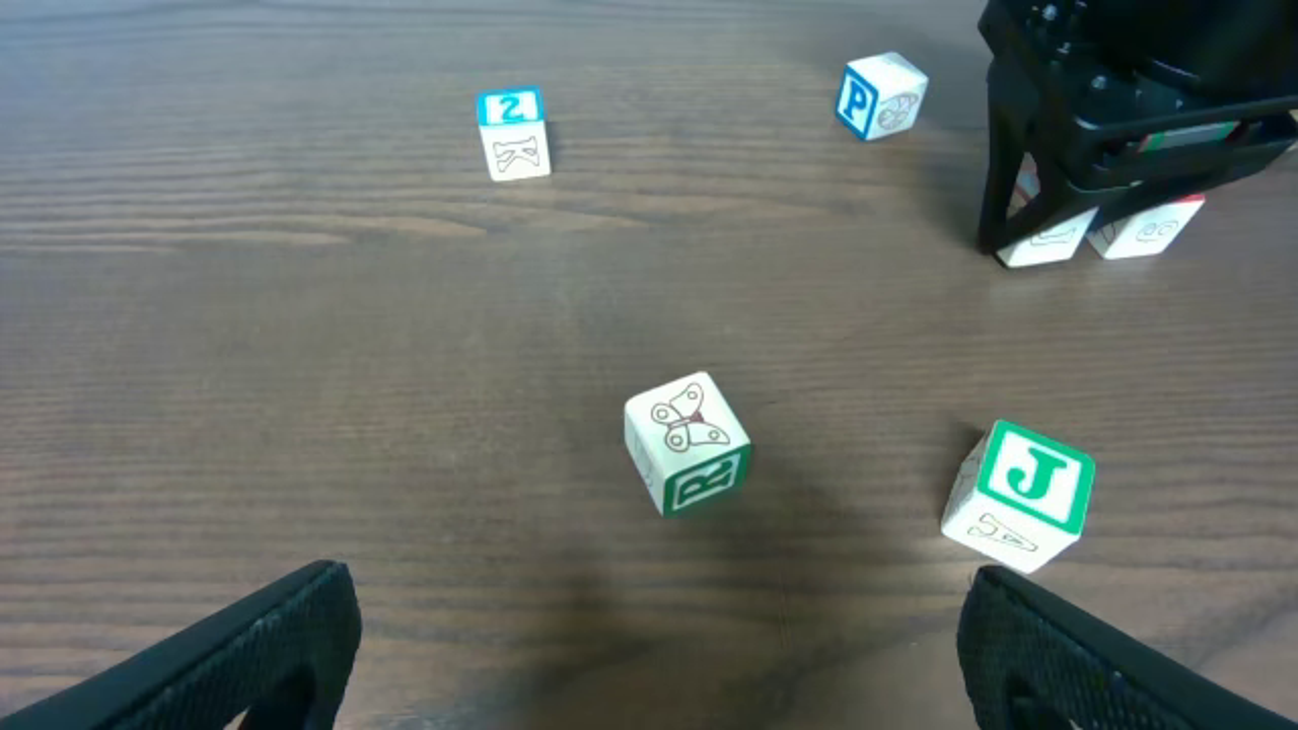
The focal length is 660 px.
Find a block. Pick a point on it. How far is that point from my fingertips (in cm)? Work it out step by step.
Where the fingertips would meet: pixel (646, 599), depth: about 9.5 cm
Block: pixel (686, 439), depth: about 19.9 cm
Ahead = object depth - fingertip depth = 19.9 - 9.5 = 10.4 cm
Right of the fingertips: about 1.1 cm
Down from the fingertips: about -1.2 cm
Distance = sqrt(ahead^2 + right^2 + down^2) = sqrt(10.4^2 + 1.1^2 + (-1.2)^2) = 10.5 cm
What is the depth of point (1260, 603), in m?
0.20
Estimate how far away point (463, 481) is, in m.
0.22
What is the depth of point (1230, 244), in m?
0.30
